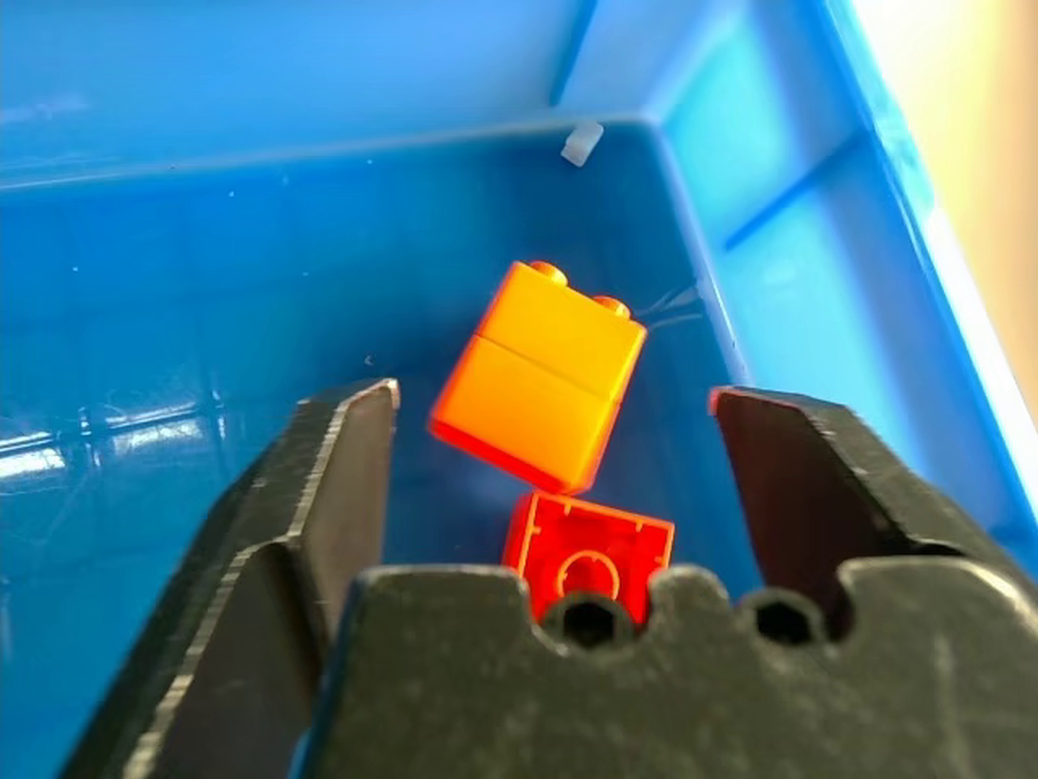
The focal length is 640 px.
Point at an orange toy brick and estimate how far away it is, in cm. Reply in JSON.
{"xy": [536, 390], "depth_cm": 13.0}
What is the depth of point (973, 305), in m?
0.12
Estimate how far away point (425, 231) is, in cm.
17.3
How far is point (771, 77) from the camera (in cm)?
14.4
